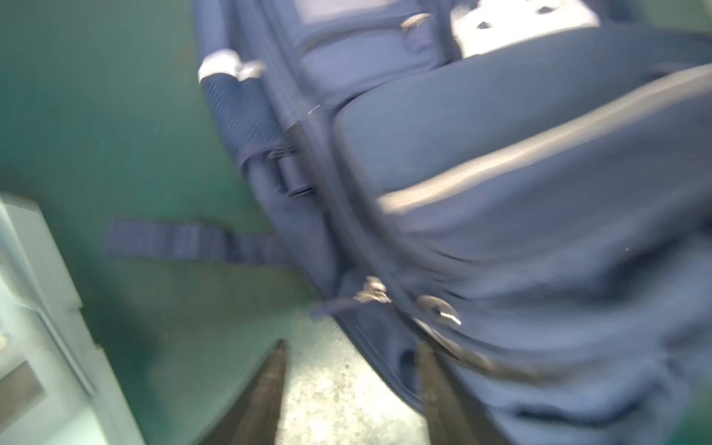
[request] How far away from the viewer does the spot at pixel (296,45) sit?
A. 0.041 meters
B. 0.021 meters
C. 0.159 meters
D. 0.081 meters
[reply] C
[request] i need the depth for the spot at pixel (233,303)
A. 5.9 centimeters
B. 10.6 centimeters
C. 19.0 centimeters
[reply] C
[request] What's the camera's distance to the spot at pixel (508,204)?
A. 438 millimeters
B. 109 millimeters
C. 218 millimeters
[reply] B
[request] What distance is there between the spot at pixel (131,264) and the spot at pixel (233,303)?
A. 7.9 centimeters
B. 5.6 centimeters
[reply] A
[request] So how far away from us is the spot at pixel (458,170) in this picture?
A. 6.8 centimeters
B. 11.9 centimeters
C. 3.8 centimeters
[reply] B
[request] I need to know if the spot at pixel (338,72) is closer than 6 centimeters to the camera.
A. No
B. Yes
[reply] A
